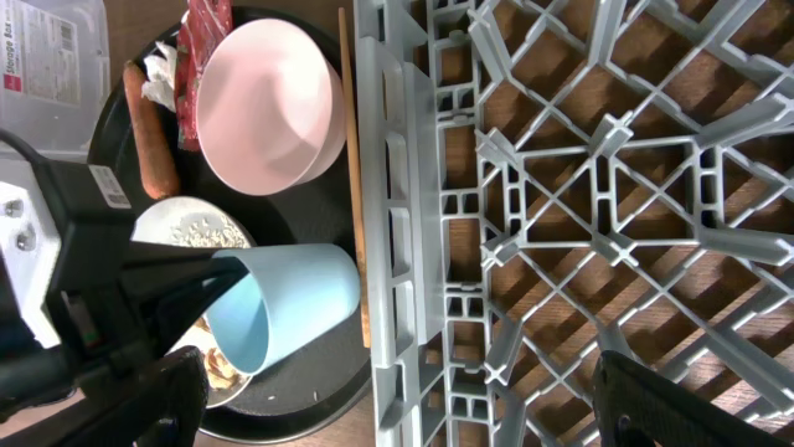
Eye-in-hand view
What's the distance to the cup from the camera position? Looks like 9.0 in.
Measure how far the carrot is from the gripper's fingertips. 14.2 in, roughly.
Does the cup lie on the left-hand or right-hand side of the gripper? My answer: left.
